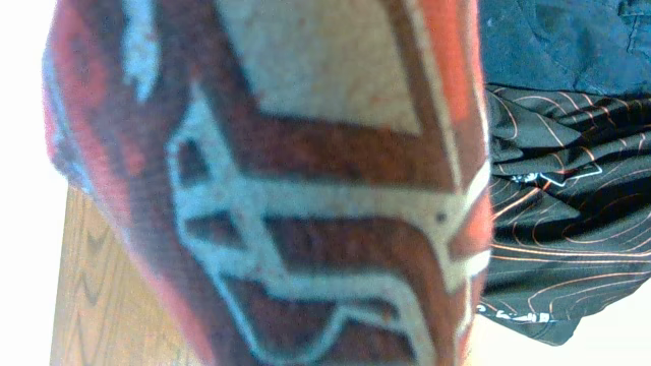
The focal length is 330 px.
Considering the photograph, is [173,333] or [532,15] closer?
[532,15]

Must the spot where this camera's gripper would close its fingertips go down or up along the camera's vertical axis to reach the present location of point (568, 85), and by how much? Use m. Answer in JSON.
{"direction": "up", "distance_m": 0.099}

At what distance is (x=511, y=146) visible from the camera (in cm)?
21.8

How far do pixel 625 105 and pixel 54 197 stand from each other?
70.1 cm

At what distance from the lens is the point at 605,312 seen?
263 millimetres

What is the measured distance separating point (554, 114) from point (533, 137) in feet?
0.078

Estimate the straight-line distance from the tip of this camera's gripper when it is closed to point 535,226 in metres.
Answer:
0.201

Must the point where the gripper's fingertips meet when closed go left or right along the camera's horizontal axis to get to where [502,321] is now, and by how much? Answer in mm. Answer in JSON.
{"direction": "right", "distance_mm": 141}

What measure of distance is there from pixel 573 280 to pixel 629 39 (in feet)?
0.556

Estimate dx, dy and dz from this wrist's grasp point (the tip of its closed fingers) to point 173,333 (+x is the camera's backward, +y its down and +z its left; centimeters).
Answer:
(-37.5, 18.4, 21.4)

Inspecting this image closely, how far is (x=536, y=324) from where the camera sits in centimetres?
25.4

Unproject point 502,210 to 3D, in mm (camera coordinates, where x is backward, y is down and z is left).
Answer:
(-227, 20, -125)

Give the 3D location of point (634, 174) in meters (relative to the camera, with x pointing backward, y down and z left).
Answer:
(-0.223, -0.005, -0.213)

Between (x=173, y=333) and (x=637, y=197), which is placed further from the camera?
(x=173, y=333)

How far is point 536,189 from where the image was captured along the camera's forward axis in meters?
0.223

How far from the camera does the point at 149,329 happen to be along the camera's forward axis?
0.490m

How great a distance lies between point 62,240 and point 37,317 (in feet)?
0.485

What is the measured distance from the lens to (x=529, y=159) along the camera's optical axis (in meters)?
0.221

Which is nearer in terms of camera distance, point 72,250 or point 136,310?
point 136,310

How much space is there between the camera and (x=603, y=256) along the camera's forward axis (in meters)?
0.233

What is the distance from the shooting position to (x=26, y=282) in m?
0.528

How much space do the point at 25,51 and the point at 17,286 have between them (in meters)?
0.361

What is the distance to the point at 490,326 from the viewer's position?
0.290 m

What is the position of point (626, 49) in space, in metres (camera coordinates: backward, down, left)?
(-0.214, -0.087, -0.198)

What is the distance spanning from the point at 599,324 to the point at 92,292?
0.663 meters

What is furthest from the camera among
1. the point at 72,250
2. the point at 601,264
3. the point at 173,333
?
the point at 72,250

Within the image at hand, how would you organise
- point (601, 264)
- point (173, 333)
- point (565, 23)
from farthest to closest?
point (173, 333) → point (601, 264) → point (565, 23)
